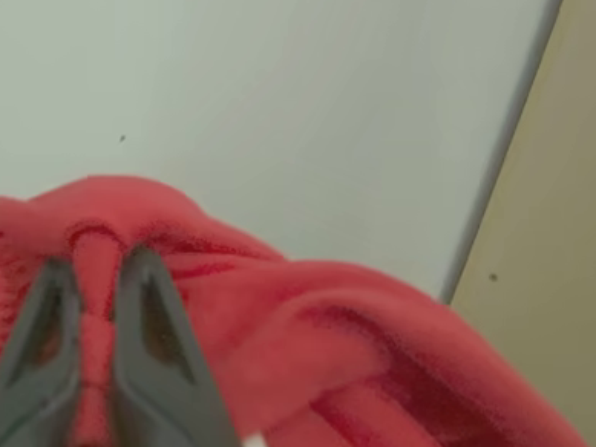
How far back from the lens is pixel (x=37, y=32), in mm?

Around 539 mm.

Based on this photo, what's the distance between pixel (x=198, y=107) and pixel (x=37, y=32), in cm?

About 21.6 cm.

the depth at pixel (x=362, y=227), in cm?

110.0 cm.

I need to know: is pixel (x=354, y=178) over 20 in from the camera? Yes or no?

Yes.

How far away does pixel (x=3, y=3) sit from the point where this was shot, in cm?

Looks like 50.7 cm.

